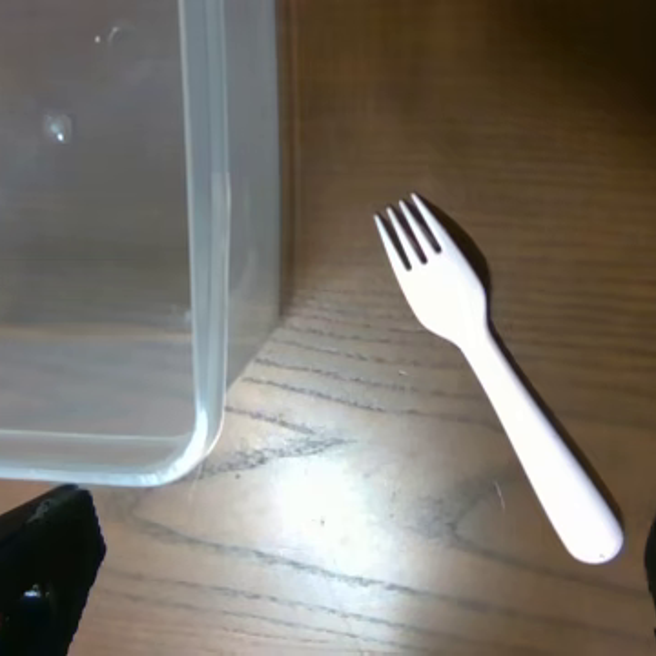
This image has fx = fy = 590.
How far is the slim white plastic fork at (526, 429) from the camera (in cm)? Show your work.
True span ≈ 15.7 cm
Endpoints: (397, 213), (605, 560)
Span in the image = sqrt((605 - 397)^2 + (560 - 213)^2) = 405 px
Depth = focal length * true span / span in the image = 590 * 15.7 / 405 = 22.9 cm
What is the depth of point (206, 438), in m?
0.142
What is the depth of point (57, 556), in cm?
8.4
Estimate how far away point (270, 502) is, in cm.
24.8
